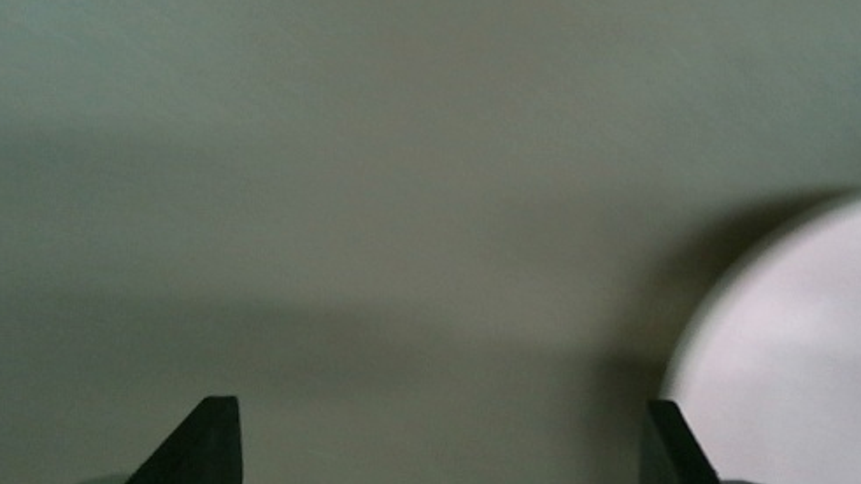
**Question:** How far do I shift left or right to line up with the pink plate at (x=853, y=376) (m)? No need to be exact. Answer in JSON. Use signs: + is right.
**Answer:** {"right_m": 0.15}

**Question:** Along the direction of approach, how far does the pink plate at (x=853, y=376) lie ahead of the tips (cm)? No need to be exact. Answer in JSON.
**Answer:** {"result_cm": 9}

